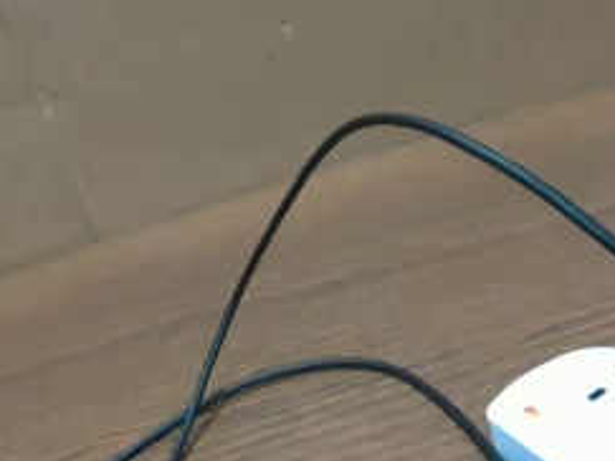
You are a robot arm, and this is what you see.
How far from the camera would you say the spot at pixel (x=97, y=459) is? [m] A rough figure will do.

0.41

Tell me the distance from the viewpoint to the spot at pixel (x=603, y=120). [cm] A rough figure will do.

57

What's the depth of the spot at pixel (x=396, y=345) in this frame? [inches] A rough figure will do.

17

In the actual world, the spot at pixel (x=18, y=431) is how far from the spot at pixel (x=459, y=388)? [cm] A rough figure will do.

24

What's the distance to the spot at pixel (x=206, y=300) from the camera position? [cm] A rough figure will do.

52

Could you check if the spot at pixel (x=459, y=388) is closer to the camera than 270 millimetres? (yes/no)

No.

